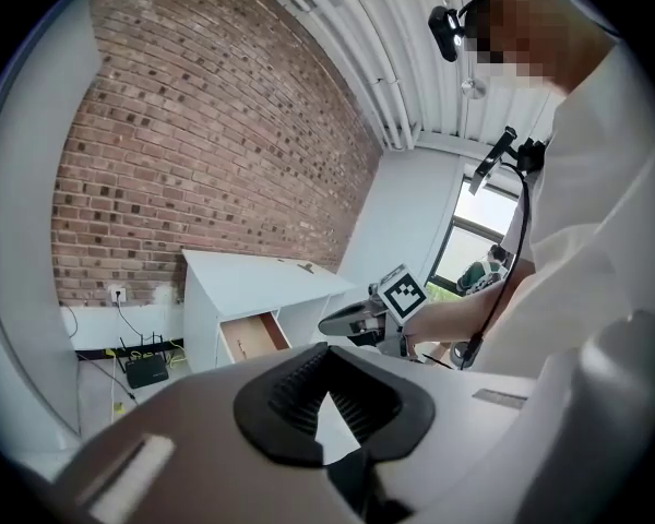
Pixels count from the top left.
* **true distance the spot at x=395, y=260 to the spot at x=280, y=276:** 1.64 m
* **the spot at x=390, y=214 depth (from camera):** 2.18 m
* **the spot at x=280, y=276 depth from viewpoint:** 1.04 m
